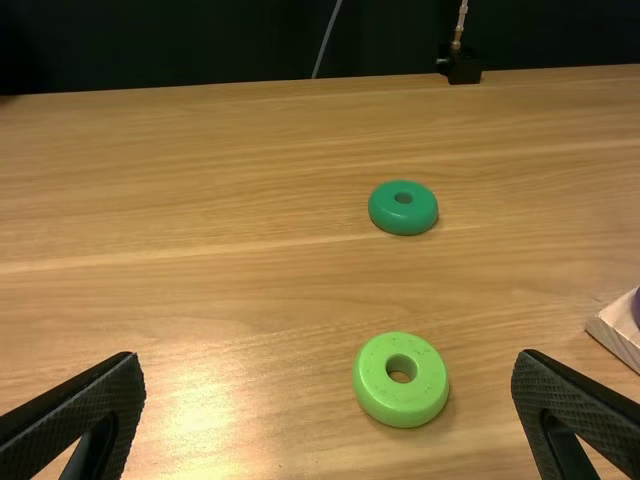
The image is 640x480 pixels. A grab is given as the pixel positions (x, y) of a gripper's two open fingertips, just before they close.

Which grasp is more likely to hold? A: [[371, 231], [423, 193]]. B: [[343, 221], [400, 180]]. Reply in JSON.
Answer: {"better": "A", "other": "slips"}

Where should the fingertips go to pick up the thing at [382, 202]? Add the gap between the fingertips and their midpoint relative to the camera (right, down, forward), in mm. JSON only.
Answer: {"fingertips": [[355, 206], [449, 220]], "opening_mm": 79, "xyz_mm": [66, -21, 332]}

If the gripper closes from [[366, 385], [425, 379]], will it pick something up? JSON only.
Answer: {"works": false, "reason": "too_narrow"}

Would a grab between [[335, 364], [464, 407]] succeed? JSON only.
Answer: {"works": true}

